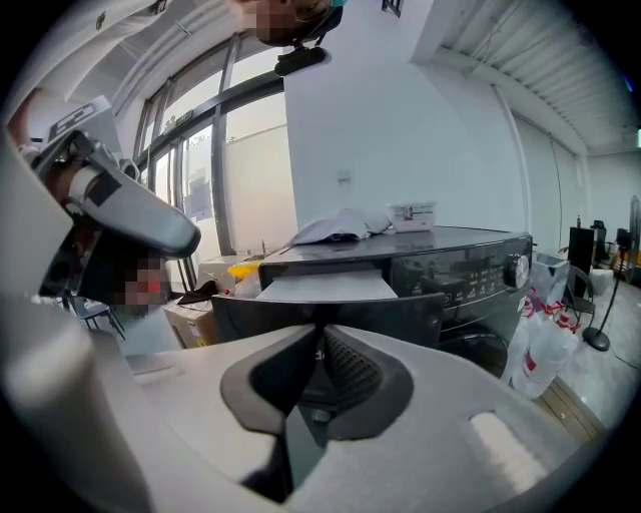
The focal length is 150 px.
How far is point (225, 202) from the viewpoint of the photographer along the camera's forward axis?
1.487 m

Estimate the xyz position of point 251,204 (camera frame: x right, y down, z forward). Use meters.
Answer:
(-0.691, -0.505, 1.452)

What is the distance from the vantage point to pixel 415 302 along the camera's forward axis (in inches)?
4.23

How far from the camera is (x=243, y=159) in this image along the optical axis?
1.368m

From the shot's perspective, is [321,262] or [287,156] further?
[287,156]

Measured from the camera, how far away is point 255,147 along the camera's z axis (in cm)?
132.5

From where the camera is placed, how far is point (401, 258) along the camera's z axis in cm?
19.3

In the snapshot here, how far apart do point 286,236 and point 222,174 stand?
1.048m

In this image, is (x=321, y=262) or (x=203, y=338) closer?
(x=321, y=262)

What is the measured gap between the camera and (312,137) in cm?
95.2

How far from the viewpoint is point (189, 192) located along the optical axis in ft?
4.945

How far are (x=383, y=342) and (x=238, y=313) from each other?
4.80 inches

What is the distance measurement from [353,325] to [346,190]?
1028 mm

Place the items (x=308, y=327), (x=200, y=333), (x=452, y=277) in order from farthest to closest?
(x=200, y=333)
(x=452, y=277)
(x=308, y=327)

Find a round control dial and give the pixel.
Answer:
(516, 268)

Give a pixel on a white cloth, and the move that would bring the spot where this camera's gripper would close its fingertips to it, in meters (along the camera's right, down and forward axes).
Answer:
(336,228), offset (0.050, -0.116, 0.274)

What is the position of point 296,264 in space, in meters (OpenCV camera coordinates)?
(-0.033, 0.015, 0.228)

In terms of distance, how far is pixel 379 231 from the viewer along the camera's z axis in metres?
0.466

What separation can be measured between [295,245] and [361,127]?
107.3cm
